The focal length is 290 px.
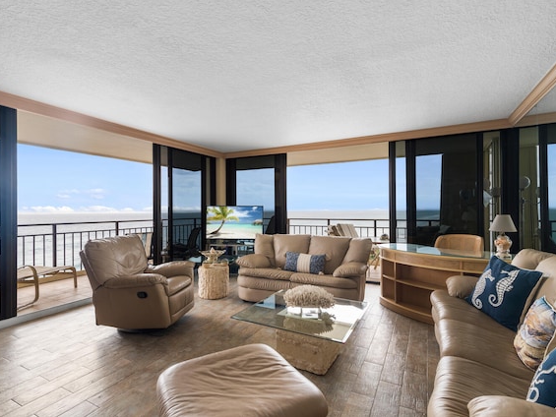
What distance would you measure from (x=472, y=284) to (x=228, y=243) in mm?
3914

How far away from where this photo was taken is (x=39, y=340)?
274cm

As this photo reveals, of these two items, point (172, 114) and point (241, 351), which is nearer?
point (241, 351)

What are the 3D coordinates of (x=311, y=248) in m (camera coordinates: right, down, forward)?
(0.46, 0.55, 4.12)

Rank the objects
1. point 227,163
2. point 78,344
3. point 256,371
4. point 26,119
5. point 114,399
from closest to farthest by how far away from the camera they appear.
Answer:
point 256,371
point 114,399
point 78,344
point 26,119
point 227,163

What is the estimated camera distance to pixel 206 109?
358 centimetres

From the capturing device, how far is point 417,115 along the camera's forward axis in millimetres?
3876

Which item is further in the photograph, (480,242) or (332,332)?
(480,242)

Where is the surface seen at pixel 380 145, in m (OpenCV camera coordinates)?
(1.83, -1.14, 5.33)

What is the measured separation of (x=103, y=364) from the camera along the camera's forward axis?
2321 mm

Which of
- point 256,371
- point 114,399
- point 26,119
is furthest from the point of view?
point 26,119

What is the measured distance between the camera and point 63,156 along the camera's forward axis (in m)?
6.09

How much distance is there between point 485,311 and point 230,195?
500 centimetres

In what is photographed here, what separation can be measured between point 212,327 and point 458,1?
130 inches

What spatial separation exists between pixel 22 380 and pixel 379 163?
7.79m

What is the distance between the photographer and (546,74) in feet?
8.96

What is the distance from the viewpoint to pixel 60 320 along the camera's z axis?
327 centimetres

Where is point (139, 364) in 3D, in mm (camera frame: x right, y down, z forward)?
(-1111, 1247, 2328)

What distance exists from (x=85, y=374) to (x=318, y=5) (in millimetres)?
3016

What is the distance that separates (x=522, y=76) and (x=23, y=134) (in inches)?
243

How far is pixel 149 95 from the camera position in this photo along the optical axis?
3.10m

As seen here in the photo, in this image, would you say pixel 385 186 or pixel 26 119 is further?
pixel 385 186

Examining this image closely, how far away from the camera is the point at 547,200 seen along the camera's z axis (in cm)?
323
